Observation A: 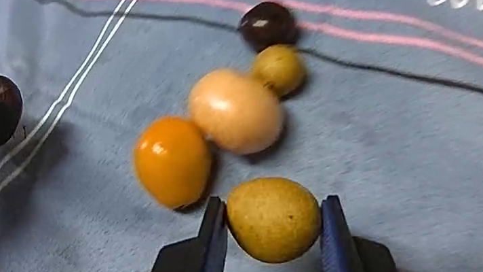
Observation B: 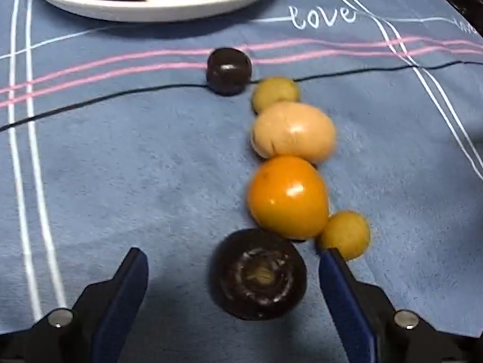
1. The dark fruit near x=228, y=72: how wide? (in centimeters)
2.9
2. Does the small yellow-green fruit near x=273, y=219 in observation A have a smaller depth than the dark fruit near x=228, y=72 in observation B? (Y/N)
Y
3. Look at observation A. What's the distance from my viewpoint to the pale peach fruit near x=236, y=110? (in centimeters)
18.3
